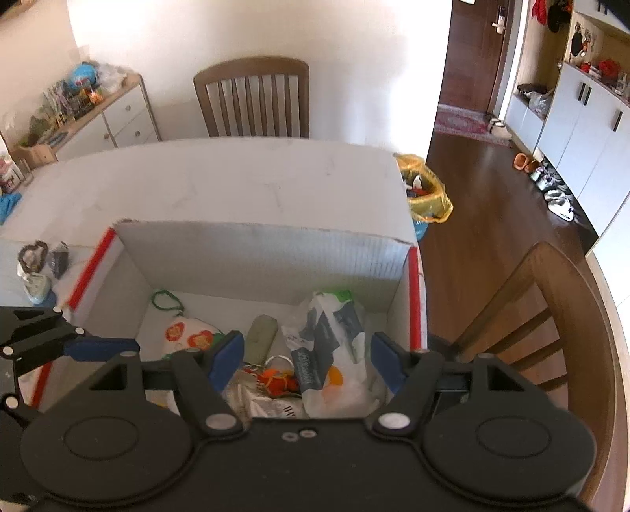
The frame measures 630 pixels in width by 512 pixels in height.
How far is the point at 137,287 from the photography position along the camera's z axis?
0.284 m

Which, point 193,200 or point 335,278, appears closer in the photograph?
point 335,278

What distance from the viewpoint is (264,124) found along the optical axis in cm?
110.1

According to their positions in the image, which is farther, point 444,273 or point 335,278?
point 444,273

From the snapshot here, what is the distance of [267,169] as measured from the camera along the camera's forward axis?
1.472ft

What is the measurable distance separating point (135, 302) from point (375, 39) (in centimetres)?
111.1

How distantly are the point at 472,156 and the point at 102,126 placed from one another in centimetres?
225.1

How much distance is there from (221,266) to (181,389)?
20.7cm

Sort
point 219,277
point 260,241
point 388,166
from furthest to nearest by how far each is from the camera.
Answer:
point 388,166 → point 219,277 → point 260,241

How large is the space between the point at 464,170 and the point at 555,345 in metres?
1.741

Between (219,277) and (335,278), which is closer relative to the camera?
(335,278)

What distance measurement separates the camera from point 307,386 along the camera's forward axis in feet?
0.711

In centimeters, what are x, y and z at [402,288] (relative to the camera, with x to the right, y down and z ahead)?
(7.2, 1.5, 22.2)

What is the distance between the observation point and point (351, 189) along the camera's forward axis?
0.411 meters

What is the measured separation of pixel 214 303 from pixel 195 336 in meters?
0.070

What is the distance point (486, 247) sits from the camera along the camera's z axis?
130.3 centimetres

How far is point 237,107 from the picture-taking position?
40.83 inches

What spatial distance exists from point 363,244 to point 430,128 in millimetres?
1152

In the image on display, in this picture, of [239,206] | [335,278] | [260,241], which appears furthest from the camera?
[239,206]

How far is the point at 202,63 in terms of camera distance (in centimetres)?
92.9

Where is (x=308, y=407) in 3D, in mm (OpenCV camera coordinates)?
(-1, 103, 203)

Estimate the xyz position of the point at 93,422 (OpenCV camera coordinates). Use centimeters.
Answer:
(-4.8, 3.4, 4.5)

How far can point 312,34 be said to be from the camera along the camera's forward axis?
82.3 centimetres
